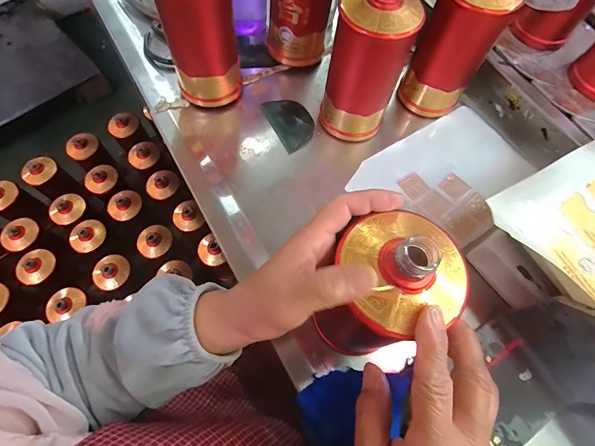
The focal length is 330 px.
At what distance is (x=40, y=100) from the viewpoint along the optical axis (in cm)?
118.5

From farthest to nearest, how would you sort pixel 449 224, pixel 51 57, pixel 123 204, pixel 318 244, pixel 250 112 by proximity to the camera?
pixel 51 57, pixel 123 204, pixel 250 112, pixel 449 224, pixel 318 244

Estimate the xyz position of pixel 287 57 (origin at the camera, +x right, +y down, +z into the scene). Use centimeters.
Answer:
(-1.6, -25.5, 51.2)

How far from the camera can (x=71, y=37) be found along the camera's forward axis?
1.330 metres

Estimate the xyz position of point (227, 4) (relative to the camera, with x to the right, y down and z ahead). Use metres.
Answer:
(-0.079, -0.246, 0.372)

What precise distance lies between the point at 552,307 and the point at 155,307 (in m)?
0.342

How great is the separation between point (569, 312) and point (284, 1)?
1.562ft

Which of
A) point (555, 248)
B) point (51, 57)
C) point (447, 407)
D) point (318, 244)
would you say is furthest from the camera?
point (51, 57)

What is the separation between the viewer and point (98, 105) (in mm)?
1357

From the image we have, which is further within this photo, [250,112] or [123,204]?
[123,204]

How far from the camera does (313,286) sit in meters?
0.197

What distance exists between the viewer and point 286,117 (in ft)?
1.545

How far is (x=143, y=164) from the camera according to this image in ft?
2.995

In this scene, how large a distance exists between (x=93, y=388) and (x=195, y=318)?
0.337ft

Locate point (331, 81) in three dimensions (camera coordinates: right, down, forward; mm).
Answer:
(43, -177, 415)

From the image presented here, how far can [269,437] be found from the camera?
310mm

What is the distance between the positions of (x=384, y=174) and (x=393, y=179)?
0.041 feet

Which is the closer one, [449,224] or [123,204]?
[449,224]

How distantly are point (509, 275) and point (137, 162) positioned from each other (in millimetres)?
902

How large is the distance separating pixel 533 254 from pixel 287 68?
420 millimetres

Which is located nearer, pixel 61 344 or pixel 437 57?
pixel 61 344

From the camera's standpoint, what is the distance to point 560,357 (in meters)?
0.326

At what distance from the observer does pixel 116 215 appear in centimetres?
85.9
